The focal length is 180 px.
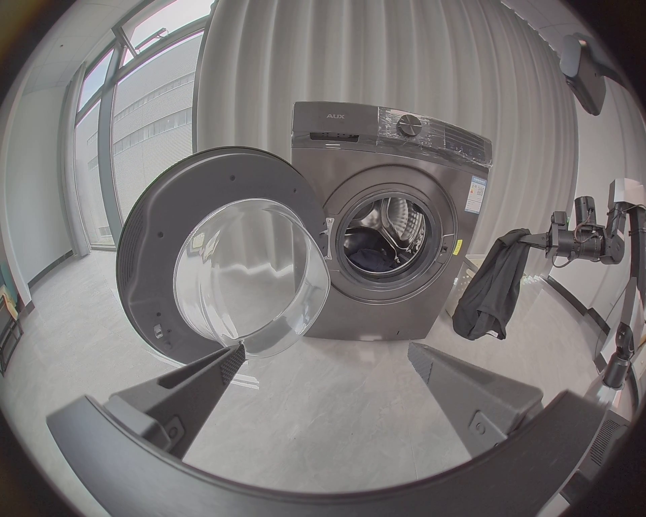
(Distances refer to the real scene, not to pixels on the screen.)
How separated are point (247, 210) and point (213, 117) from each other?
0.993m

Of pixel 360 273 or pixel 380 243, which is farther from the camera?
pixel 380 243

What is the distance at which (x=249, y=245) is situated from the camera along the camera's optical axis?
27.3cm

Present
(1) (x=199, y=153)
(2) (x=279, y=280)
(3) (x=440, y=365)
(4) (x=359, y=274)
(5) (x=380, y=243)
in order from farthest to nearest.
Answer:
(5) (x=380, y=243) > (4) (x=359, y=274) > (2) (x=279, y=280) > (1) (x=199, y=153) > (3) (x=440, y=365)

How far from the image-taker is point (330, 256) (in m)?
0.539

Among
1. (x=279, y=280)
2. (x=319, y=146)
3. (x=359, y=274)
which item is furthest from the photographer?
(x=359, y=274)

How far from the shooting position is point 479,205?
0.416m

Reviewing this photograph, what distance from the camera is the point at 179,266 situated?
20.6cm

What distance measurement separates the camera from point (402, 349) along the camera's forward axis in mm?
676

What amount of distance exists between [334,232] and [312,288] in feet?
0.675

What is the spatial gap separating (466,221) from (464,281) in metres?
0.463

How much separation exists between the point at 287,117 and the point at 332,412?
1.285 meters

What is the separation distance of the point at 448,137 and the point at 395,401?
83.8cm

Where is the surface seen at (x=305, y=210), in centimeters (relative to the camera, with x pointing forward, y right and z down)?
(36.9, -3.7, -10.4)

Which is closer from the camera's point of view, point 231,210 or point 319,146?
point 231,210

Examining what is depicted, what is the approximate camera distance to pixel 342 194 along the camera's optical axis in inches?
17.83

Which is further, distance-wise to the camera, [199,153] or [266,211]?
[266,211]

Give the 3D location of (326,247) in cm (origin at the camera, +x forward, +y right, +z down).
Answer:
(47.7, 1.0, -3.1)

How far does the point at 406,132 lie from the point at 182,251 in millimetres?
513

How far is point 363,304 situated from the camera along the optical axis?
609mm

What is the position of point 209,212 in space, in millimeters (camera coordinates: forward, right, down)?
(219, -163, -66)

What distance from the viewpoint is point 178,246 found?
0.198 m

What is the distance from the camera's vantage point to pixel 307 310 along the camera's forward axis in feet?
1.185
